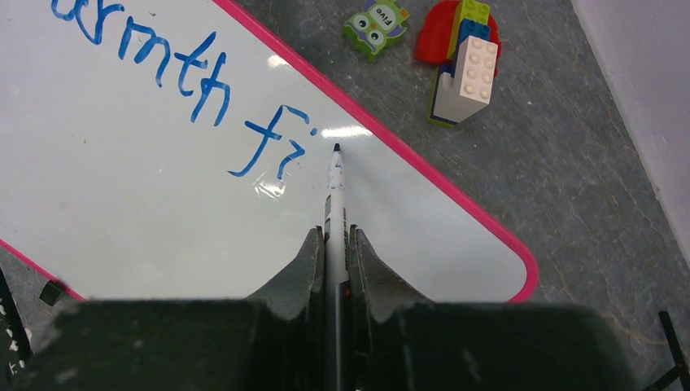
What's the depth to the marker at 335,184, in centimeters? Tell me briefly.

The marker at 335,184 appears at a camera distance of 15.8 cm.

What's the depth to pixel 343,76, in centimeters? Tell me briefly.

Pixel 343,76 appears at a camera distance of 38.8 cm.

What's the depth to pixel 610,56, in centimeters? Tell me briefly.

Pixel 610,56 appears at a camera distance of 45.9 cm.

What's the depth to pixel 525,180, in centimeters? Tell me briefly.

Pixel 525,180 appears at a camera distance of 41.8 cm.

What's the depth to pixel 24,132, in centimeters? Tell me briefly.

Pixel 24,132 appears at a camera distance of 23.1 cm.

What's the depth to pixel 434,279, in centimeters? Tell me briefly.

Pixel 434,279 appears at a camera distance of 20.5 cm.

